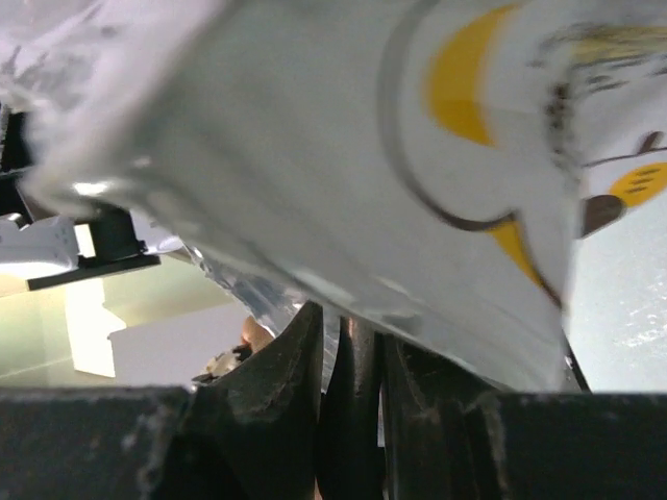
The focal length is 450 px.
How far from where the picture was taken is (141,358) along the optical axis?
7.018ft

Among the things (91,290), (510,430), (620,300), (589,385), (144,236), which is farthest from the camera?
(91,290)

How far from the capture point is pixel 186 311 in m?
2.21

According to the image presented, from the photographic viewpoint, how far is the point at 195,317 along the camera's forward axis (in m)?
2.19

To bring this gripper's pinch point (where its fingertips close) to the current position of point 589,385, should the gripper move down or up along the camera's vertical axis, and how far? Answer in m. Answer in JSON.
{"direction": "down", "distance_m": 0.090}

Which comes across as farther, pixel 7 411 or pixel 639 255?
pixel 639 255

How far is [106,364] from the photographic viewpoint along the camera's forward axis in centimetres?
225.7

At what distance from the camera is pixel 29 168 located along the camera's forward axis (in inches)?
6.72

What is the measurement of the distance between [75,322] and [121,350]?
0.790ft

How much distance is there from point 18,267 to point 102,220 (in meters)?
0.11

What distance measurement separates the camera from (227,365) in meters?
1.08

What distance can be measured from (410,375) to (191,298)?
2.20 meters

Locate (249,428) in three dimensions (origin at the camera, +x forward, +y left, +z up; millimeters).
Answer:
(43, 8, -17)

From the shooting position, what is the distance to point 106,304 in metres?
2.09

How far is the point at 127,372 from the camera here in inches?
83.56

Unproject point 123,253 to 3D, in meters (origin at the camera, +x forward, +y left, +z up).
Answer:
(0.479, 0.220, -0.004)

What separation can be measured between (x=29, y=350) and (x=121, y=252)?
7.089ft

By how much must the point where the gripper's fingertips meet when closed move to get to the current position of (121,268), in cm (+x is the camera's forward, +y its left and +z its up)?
(33.3, 22.9, -0.1)

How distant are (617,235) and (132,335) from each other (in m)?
2.27

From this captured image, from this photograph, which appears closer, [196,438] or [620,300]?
[196,438]

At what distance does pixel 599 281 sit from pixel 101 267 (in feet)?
1.53

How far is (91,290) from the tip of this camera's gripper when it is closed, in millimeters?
2135

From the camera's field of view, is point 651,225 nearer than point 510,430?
No

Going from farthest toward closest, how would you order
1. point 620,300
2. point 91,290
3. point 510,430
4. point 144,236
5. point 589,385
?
point 91,290 → point 144,236 → point 589,385 → point 620,300 → point 510,430

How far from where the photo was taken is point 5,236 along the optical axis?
1.151ft

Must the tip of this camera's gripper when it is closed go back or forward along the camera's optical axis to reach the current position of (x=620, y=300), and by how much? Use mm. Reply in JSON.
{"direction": "forward", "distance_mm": 146}

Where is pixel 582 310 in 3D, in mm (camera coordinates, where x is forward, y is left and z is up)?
(334, -191, -47)
